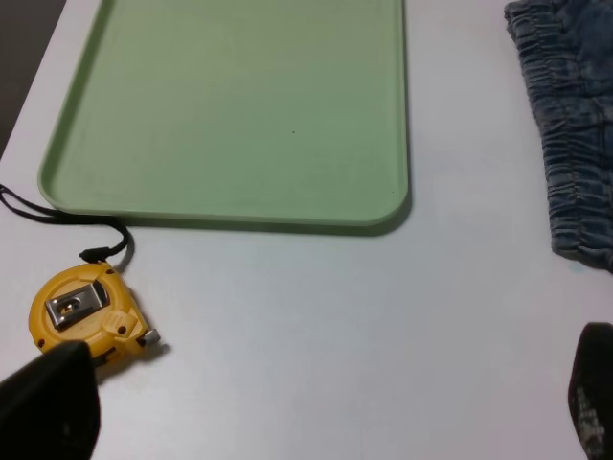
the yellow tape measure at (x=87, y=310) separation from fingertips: 0.268 metres
